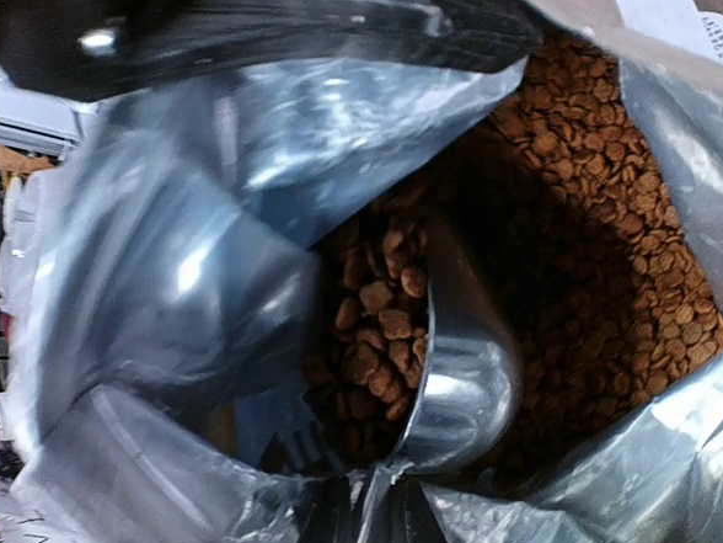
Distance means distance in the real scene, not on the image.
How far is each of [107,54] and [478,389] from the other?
10.5cm

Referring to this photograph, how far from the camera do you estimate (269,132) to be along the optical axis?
2.76 inches

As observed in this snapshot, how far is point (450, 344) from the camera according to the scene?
0.326ft

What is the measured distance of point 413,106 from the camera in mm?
65

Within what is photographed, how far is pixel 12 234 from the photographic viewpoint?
21.88 inches

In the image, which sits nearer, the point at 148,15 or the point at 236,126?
the point at 148,15

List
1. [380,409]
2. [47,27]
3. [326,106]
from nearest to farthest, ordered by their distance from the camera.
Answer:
1. [47,27]
2. [326,106]
3. [380,409]

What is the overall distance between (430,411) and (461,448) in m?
0.016

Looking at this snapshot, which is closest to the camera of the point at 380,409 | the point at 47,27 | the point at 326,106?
the point at 47,27

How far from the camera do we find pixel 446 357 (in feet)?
0.323

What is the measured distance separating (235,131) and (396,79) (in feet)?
0.095

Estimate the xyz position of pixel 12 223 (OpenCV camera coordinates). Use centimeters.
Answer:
(-62.2, -8.5, 56.1)

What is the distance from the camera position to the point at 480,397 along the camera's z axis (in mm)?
101

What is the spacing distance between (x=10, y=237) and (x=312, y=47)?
2.629 feet

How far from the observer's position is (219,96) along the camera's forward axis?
0.204ft

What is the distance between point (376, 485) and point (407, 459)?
0.051 ft

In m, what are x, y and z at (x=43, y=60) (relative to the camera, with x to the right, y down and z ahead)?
(-0.044, -0.029, 0.041)

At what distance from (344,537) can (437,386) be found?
0.044m

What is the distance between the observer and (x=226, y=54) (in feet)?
0.178

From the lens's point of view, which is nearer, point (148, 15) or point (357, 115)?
point (148, 15)

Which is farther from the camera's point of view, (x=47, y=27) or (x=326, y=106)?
(x=326, y=106)

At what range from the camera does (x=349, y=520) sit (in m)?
0.071

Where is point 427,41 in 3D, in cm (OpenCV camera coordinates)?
(0.9, -3.3, 5.3)
